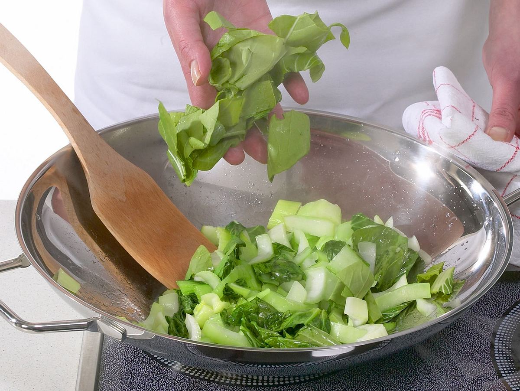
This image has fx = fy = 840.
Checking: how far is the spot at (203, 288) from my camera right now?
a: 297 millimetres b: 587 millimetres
b: 587 millimetres
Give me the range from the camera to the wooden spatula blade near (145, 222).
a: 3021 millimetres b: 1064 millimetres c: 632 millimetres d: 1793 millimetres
c: 632 millimetres
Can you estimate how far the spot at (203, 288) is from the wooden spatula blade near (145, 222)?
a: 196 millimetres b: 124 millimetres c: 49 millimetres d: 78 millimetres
d: 78 millimetres
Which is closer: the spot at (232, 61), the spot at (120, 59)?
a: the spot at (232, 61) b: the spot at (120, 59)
a: the spot at (232, 61)
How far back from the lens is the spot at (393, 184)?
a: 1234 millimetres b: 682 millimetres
b: 682 millimetres
